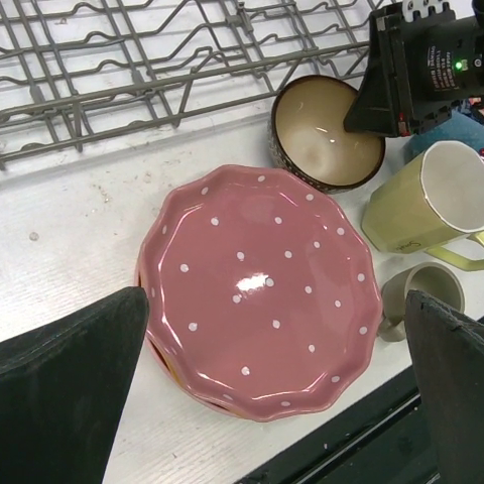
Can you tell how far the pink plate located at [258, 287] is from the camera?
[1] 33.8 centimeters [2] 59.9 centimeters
1
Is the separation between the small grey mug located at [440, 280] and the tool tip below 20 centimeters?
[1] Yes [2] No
2
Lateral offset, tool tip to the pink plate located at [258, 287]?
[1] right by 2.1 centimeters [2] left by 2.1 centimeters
2
